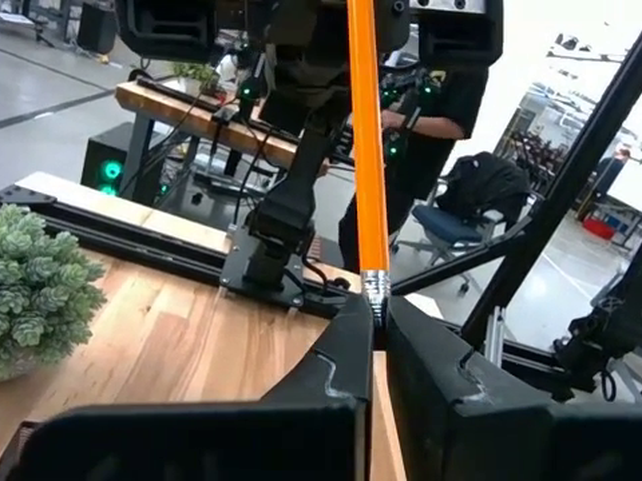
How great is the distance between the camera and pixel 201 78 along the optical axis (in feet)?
5.79

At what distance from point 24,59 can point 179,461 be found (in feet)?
17.19

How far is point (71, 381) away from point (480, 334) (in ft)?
1.85

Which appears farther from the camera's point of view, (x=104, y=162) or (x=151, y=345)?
(x=104, y=162)

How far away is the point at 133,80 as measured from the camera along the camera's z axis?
167.5 centimetres

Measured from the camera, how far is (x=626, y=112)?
1.821 feet

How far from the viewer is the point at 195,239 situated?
2.398 ft

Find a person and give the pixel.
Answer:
[434,120]

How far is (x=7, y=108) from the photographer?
121.24 inches

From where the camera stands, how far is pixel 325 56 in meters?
0.23

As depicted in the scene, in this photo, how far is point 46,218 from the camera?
61.7 cm

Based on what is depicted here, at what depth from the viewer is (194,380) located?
475 millimetres

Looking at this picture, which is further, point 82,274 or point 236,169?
point 236,169

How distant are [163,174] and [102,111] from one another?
176.4 centimetres

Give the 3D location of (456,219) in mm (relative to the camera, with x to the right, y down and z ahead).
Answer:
(1015, -155, 3178)

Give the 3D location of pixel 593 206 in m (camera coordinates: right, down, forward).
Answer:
(2.959, -0.372, 4.504)

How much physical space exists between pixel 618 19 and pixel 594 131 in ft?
15.68

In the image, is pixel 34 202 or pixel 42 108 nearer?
pixel 34 202
